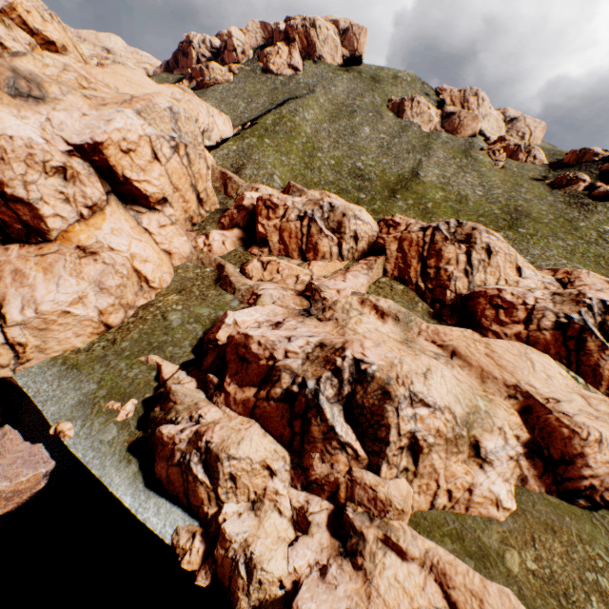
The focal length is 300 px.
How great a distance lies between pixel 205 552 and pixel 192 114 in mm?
62708

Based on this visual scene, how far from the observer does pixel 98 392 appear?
23984 millimetres

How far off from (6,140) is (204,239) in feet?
66.7

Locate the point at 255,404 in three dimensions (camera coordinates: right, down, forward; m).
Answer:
(-3.30, 6.75, 20.48)

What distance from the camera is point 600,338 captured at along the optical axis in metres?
26.6

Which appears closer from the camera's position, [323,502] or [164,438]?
[323,502]

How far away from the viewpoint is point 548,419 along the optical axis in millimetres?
20891

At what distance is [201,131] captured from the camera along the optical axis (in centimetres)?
5722

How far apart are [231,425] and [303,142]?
65.1 m

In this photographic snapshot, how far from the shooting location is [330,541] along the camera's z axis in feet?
53.9

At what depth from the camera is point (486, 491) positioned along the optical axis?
744 inches

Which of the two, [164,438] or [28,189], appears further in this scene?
[28,189]

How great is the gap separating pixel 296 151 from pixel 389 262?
39908mm

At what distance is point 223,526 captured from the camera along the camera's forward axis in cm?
1650

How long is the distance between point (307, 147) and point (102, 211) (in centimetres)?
4791

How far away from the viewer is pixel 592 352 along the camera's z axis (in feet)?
86.8

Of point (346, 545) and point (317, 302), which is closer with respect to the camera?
point (346, 545)

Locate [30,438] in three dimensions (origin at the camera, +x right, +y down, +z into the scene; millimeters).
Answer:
(-18839, 9207, 20969)

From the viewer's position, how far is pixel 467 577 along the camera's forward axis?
1480cm

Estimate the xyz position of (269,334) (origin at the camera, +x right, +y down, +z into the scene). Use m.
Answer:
(-2.59, 2.23, 22.67)

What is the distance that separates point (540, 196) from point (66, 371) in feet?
262

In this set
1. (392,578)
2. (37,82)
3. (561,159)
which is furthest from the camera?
(561,159)

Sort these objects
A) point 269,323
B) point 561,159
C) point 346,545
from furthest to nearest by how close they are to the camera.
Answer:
point 561,159
point 269,323
point 346,545
